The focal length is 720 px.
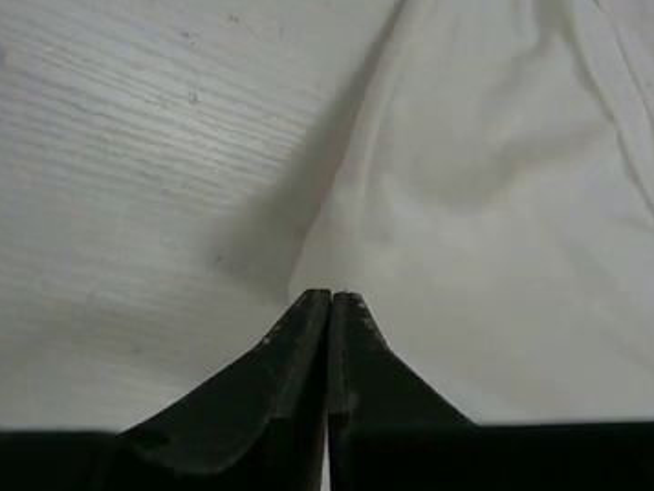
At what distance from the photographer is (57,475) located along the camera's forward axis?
0.033 m

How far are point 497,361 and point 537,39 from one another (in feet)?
0.421

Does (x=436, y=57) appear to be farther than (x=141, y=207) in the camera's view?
Yes

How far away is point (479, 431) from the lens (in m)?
0.034

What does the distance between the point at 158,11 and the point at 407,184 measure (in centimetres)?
9.9

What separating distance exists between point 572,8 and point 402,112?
108mm

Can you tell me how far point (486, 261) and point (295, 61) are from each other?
108mm

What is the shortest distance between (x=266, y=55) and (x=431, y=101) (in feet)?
0.221

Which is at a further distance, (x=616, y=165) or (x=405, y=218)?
(x=616, y=165)

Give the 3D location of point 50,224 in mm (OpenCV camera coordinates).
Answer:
(-67, -5, 175)

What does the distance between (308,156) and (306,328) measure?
0.353 ft

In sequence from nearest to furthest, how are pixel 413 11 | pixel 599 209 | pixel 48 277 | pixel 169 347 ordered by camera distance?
pixel 48 277 < pixel 169 347 < pixel 413 11 < pixel 599 209

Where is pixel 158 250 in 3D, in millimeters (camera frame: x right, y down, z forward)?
(-45, 1, 192)

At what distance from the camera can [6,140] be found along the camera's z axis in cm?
16.8

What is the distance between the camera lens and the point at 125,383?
189mm

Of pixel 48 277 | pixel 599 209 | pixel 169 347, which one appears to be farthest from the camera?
pixel 599 209

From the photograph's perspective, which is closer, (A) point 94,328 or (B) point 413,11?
(A) point 94,328

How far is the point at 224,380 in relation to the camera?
97 millimetres

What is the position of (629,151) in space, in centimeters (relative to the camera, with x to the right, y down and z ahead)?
(14.0, -4.4, 32.4)

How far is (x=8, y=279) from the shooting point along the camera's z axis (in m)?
0.170

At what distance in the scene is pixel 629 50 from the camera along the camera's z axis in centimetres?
31.9

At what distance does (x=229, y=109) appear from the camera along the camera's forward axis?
0.202 metres

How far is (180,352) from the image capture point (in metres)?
0.198
